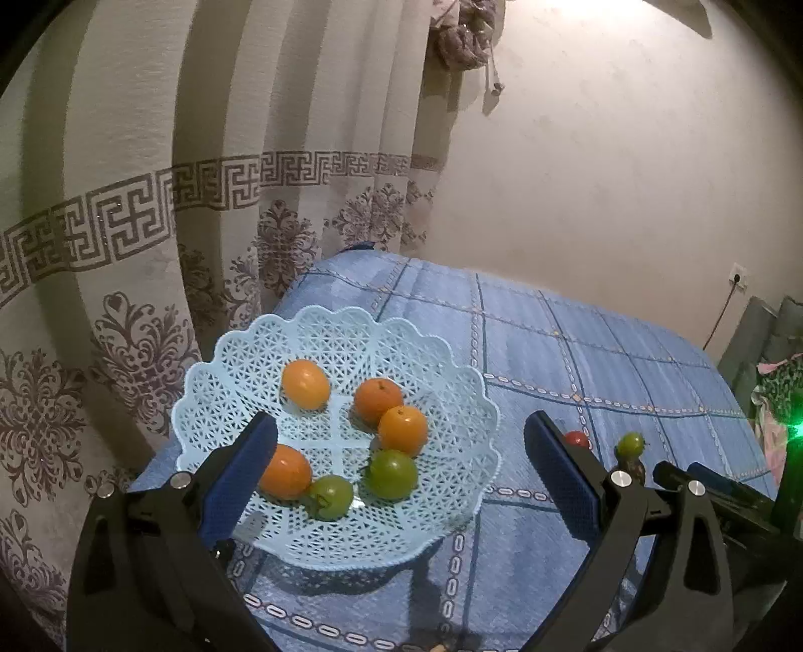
Prompt: How wide is the orange near <305, 383>, for grasping purposes? Give it in cm. No need to be exact.
Response: 4

Prompt: Which one is closer to the lens, the green tomato near <391, 476> or the orange near <305, 383>, in this image?
Response: green tomato

